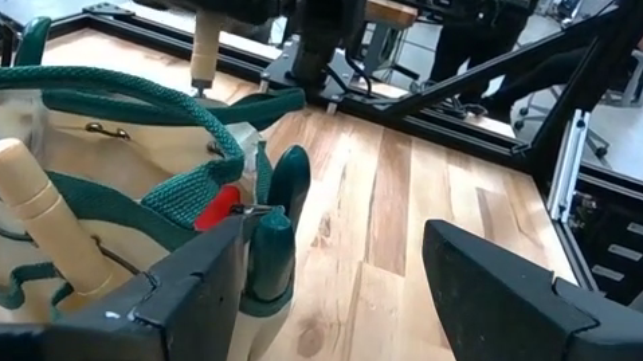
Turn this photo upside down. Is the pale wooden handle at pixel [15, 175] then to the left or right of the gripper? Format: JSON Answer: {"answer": "right"}
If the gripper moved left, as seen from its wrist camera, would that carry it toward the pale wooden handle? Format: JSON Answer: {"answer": "yes"}
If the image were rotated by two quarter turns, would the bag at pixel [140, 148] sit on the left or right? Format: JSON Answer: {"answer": "right"}
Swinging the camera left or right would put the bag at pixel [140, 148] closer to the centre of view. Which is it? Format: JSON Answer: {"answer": "left"}
